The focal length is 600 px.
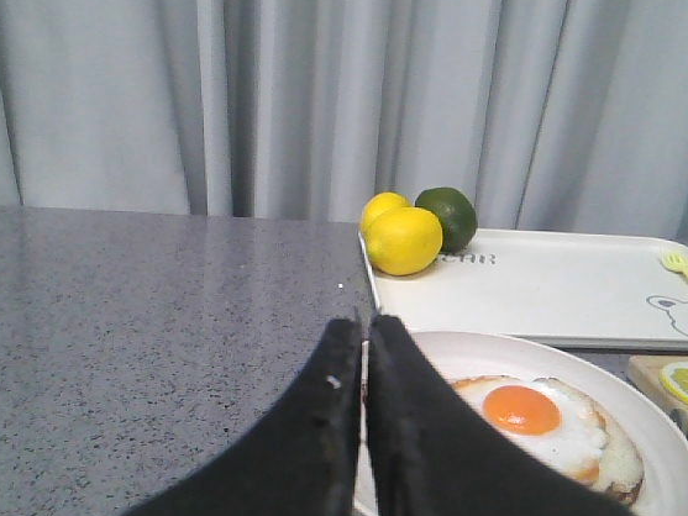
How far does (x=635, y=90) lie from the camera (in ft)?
2.442

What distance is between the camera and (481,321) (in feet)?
1.621

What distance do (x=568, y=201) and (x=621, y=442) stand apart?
52.5 centimetres

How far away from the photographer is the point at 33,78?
693 millimetres

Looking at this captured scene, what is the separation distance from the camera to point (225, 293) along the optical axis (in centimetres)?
52.5

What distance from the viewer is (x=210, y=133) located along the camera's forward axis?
0.715m

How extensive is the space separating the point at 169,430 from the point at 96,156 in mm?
465

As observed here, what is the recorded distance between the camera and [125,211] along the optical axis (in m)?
0.726

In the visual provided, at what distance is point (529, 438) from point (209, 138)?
1.742 ft

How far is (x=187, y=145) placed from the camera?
73.2 cm

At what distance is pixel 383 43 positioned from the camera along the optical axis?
0.681 m

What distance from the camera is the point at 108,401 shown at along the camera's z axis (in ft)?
1.219

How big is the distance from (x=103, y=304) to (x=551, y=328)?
35.9cm

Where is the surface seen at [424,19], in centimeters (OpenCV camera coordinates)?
(9.4, -27.8, 68.9)

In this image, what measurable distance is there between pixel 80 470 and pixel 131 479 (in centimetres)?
2.7

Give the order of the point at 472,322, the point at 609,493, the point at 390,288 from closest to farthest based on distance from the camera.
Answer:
the point at 609,493 < the point at 472,322 < the point at 390,288

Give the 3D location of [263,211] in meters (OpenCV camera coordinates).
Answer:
(-0.100, -0.058, 0.758)

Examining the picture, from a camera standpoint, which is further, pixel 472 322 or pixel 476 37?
pixel 476 37

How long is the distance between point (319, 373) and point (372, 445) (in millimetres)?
22

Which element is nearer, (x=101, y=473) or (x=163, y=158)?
(x=101, y=473)

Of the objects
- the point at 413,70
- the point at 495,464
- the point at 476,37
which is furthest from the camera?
the point at 413,70

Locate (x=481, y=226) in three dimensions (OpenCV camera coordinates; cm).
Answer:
(17.6, -4.0, 77.1)
